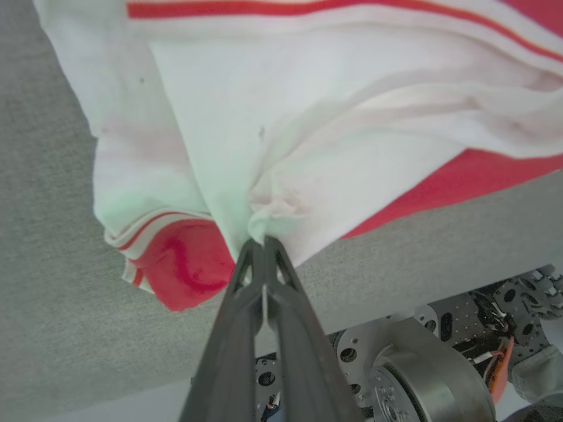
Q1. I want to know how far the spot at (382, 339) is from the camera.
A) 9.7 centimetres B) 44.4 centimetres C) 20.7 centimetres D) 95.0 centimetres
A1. B) 44.4 centimetres

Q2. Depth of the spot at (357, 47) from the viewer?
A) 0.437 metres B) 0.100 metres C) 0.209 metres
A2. B) 0.100 metres

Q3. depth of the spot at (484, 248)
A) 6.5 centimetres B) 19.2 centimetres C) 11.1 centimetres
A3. B) 19.2 centimetres

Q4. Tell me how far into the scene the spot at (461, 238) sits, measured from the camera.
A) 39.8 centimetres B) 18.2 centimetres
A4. B) 18.2 centimetres

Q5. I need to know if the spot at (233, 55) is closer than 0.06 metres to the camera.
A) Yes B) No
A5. B) No

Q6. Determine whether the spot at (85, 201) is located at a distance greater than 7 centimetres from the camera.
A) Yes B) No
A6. A) Yes

